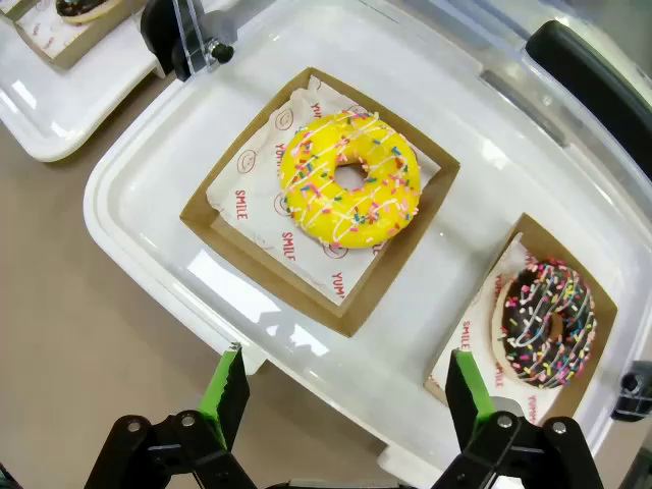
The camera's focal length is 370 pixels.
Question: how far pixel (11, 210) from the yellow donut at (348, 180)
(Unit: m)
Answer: 0.290m

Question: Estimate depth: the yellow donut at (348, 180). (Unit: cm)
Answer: 24.8cm

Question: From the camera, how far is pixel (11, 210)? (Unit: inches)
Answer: 9.2in

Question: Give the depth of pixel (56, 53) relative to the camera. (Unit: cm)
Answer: 25.6cm

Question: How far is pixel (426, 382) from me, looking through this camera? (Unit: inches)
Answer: 9.2in

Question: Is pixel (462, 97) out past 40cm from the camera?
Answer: No

